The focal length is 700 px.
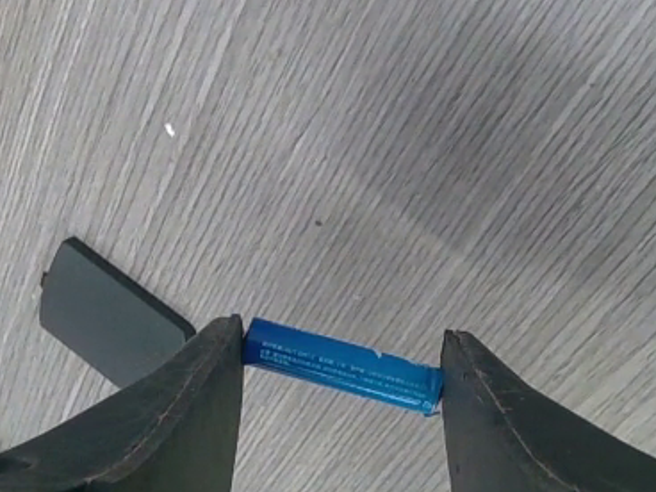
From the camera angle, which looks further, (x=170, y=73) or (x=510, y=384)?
(x=170, y=73)

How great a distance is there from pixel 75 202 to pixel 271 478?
11.0cm

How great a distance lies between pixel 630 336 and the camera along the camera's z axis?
0.160 m

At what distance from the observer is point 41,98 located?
22.5 centimetres

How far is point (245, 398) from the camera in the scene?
22.0 cm

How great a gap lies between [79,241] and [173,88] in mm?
66

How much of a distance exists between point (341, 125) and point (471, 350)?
2.96 inches

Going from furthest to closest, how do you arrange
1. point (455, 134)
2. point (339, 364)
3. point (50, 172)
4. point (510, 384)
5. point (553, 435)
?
point (50, 172)
point (455, 134)
point (339, 364)
point (510, 384)
point (553, 435)

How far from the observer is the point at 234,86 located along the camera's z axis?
0.191m

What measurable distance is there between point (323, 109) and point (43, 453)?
0.392 feet

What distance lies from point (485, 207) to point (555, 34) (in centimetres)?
4.2

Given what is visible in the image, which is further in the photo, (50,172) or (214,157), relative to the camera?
(50,172)

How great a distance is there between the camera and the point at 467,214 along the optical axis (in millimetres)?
170

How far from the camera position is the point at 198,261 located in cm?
21.3

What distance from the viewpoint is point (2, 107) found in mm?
234

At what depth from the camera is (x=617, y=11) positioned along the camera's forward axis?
14.4 centimetres

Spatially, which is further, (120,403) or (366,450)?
(366,450)

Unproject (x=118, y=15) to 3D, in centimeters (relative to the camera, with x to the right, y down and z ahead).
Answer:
(-6.0, -6.6, 20.2)

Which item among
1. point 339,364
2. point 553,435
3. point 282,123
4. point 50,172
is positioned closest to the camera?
point 553,435

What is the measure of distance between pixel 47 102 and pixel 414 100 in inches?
4.84

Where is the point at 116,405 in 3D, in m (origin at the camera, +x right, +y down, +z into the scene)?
(-0.030, 0.023, 0.100)

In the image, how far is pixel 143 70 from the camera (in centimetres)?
20.4

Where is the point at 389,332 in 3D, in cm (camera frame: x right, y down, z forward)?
(1.7, 2.4, 18.9)
